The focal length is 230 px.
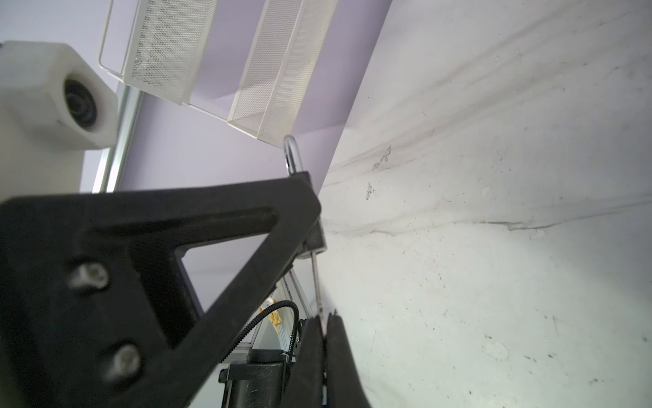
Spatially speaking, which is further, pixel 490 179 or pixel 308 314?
pixel 308 314

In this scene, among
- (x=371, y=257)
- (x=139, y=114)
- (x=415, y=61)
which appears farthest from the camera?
(x=139, y=114)

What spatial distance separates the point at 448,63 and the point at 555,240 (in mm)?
242

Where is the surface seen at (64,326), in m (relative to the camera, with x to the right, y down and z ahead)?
(-0.055, 0.026, 0.049)

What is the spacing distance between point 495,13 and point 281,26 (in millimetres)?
340

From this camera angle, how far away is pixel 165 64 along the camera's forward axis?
1.242 ft

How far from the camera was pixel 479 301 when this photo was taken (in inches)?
8.08

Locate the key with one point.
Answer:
(316, 282)

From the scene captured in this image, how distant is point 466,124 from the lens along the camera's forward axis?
263mm

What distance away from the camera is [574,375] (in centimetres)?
14.9

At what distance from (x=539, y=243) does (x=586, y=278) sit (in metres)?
0.032

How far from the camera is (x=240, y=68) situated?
0.448 m

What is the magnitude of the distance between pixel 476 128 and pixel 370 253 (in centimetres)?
19.8

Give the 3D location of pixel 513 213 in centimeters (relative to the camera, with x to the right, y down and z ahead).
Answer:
(16.8, 1.3, 20.1)

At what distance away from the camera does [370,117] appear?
441 mm

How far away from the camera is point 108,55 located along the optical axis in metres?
0.372

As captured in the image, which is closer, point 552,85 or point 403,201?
point 552,85

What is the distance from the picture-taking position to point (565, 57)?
199 millimetres
